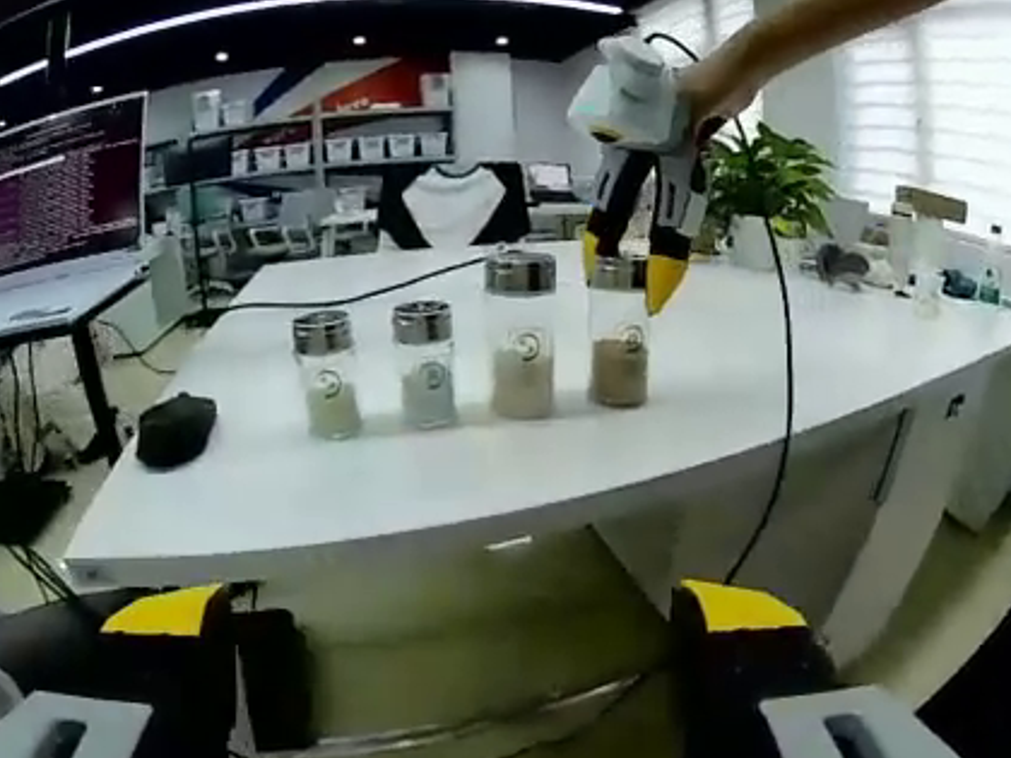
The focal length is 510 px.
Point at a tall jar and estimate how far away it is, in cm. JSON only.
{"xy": [518, 277], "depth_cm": 36.3}
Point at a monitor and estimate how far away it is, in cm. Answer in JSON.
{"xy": [51, 184], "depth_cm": 50.0}
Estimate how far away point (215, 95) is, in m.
4.279
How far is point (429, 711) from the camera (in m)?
0.854
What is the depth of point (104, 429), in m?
0.694
